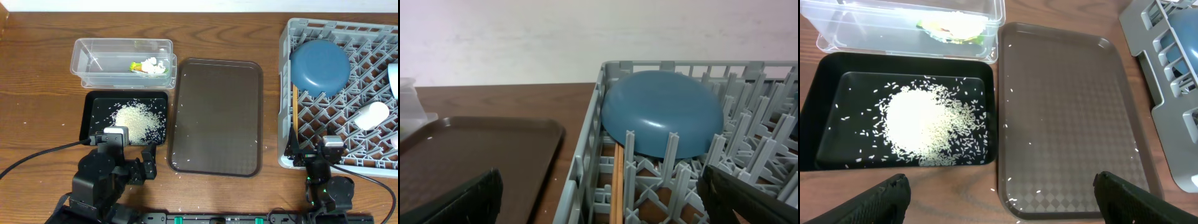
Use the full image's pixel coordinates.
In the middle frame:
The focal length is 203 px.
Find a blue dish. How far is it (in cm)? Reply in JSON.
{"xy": [661, 112], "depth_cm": 27.6}
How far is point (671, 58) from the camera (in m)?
0.567
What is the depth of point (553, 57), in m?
0.572
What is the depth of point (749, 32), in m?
0.533
